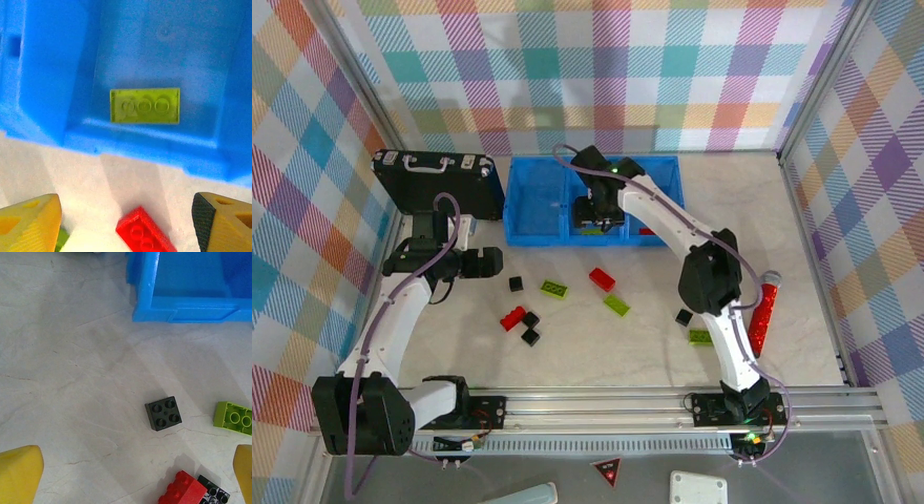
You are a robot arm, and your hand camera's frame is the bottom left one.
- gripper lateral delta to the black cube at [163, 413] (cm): right 3.0
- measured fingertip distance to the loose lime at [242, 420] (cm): 20.6
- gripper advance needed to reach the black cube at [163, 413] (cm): 11.9
